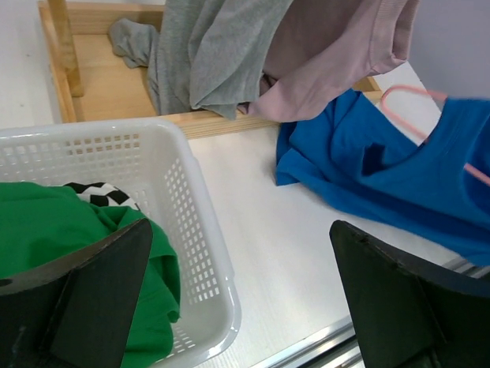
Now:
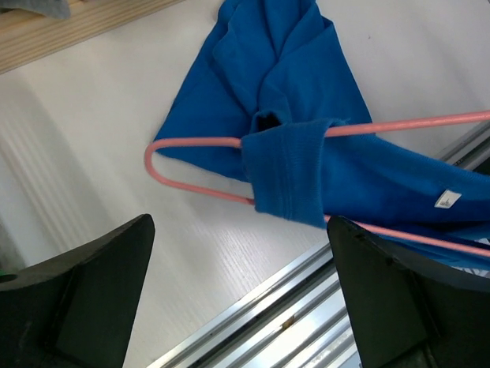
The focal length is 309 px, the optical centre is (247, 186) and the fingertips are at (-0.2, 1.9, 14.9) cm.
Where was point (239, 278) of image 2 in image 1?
[306, 321]
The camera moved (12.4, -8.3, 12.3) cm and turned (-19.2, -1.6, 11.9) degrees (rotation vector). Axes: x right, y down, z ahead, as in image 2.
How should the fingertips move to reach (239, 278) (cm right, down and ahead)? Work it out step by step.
Match in image 1: (306, 321)
Lens distortion: small
Without the rotation = (306, 321) rotated by (19.2, 1.6, -11.9) degrees = (325, 196)
Parallax in x = 325 − 239 = 86 px
Pixels from centre = 325 − 247 = 78 px
Depth = (focal length × move right − pixels from centre × move ahead) ÷ parallax = (309 × 12.4 − 78 × 12.3) ÷ 86 = (3831.6 − 959.4) ÷ 86 = 2872.2 ÷ 86 = 33.4 cm
Right of the camera = (x − centre x) × depth ÷ focal length = (239 − 247) × 33.4 ÷ 309 = -0.9 cm
Down from the camera = (y − centre y) × depth ÷ focal length = (278 − 186) × 33.4 ÷ 309 = 9.9 cm
From the fingertips = (right, down, depth) − fingertips = (-0.9, 9.9, 33.4) − (-0.2, 1.9, 14.9) = (-0.7, 8.0, 18.5) cm
Is that point where the fingertips would close? no
